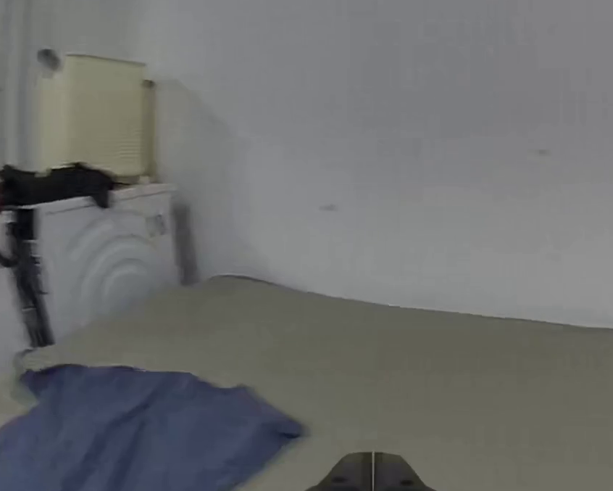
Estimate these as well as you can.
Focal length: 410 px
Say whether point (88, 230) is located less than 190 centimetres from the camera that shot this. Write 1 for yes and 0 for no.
1
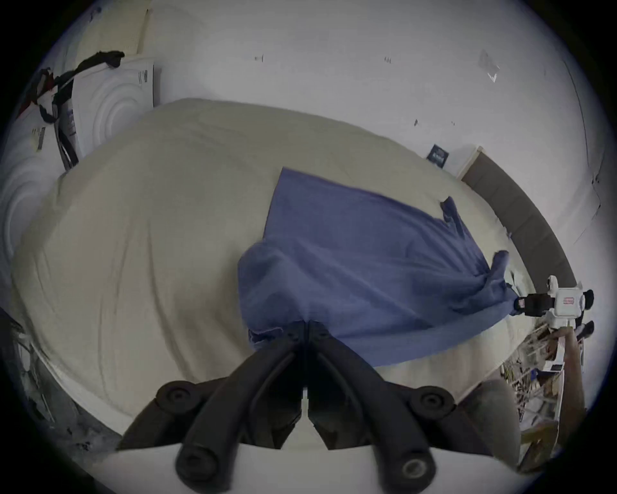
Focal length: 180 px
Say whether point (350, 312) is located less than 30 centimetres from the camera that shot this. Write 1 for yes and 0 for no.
1
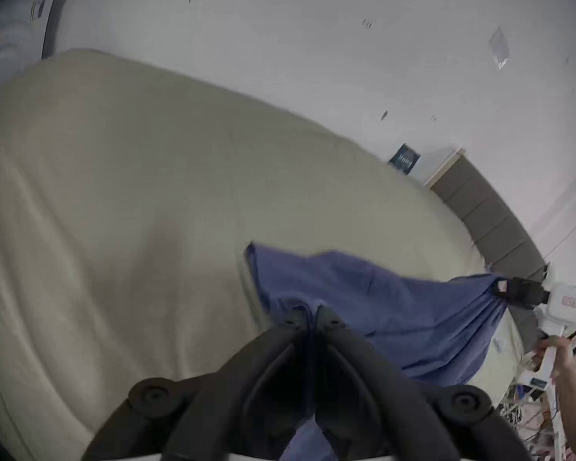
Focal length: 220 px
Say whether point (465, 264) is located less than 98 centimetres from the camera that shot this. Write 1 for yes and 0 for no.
1
